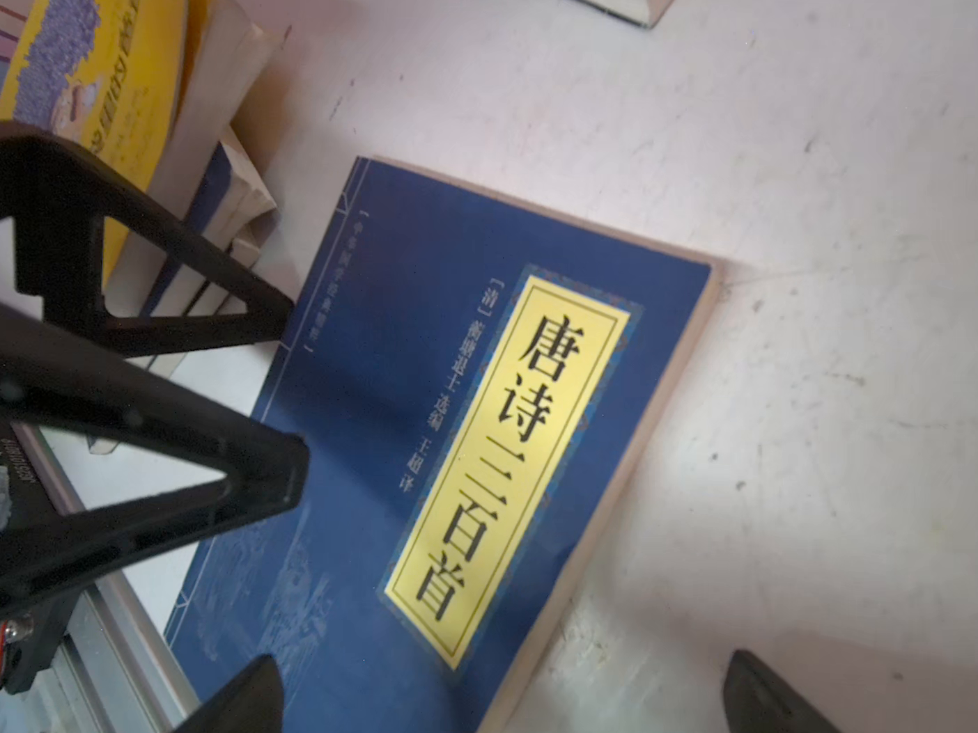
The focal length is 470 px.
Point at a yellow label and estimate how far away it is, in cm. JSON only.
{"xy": [563, 330], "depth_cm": 12.8}
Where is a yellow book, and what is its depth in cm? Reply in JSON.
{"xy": [95, 67], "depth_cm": 21.0}
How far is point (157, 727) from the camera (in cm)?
18.8
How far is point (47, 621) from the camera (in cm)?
22.0
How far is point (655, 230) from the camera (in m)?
0.122
